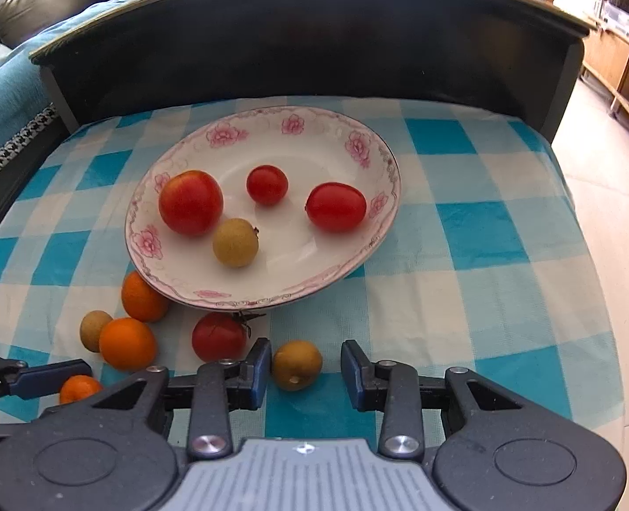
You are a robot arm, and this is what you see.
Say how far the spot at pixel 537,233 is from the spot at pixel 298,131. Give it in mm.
198 millimeters
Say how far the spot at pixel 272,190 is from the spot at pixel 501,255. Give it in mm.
156 millimeters
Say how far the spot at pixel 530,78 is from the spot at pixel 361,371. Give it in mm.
328 millimeters
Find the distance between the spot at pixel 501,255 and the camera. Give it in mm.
189 millimeters
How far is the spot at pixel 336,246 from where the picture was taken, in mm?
192 millimeters
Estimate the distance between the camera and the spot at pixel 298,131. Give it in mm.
254 millimeters
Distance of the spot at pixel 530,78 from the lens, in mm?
242 millimeters
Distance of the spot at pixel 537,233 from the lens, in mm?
193 millimeters
